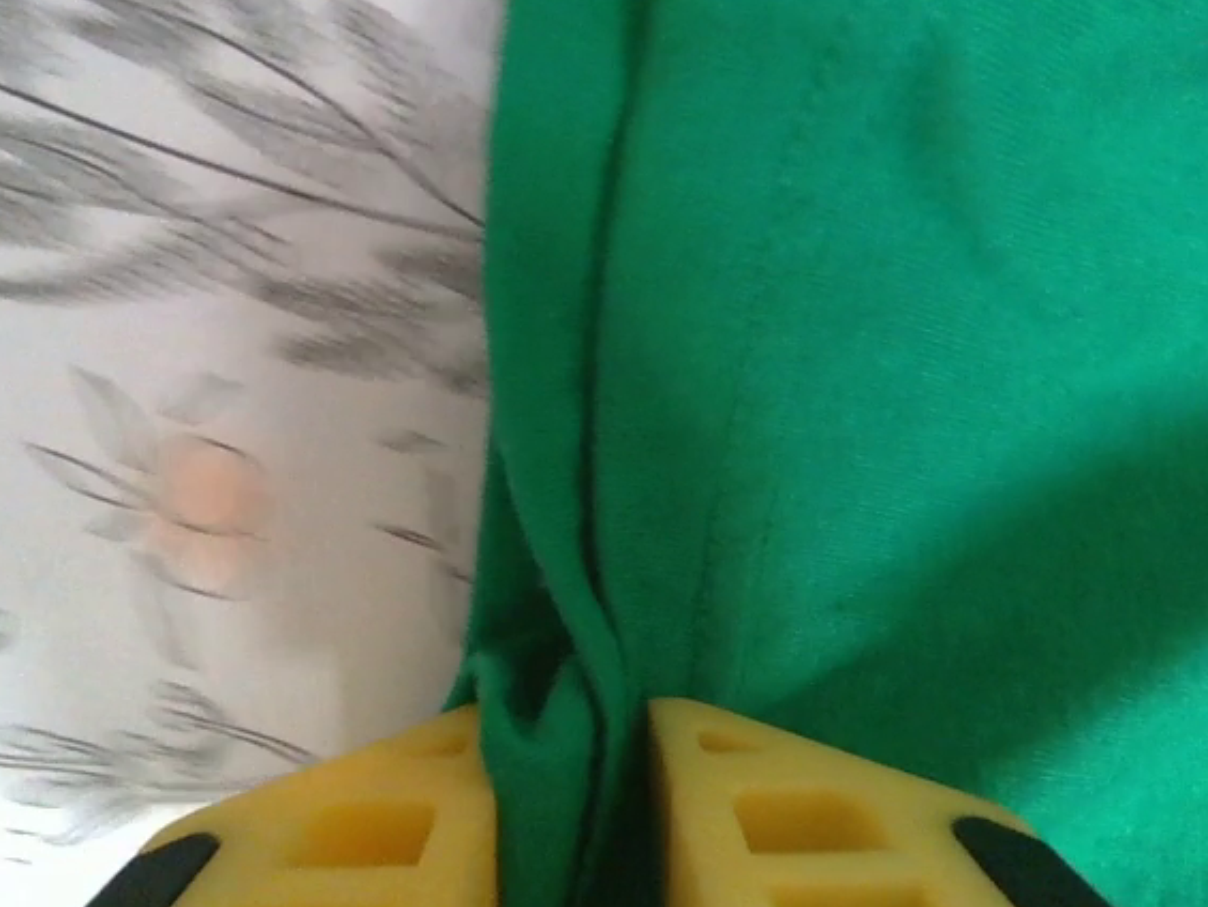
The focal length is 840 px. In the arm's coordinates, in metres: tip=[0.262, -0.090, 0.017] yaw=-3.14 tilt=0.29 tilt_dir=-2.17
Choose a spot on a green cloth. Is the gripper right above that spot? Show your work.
Green cloth: pixel (869, 221)
Where the gripper would land: (585, 736)
Gap right in the picture ≈ 0.032 m
Gap up in the picture ≈ 0.056 m
Picture right, in the arm's axes = (cos(yaw), sin(yaw)) = (cos(-3.14), sin(-3.14)) = (-1.000, -0.002)
Picture up, in the arm's axes = (-sin(yaw), cos(yaw)) = (0.002, -1.000)
Move = gap right * picture right + gap up * picture up = 0.032 * (-1.000, -0.002) + 0.056 * (0.002, -1.000) = (-0.032, -0.056) m
New position = tip + move = (0.262, -0.090) + (-0.032, -0.056) = (0.230, -0.146) m
Length of the move = sqrt((-0.032)^2 + (-0.056)^2) = 0.064 m
Lined up (within 0.02 m)? 0.064 >= 0.02, so no
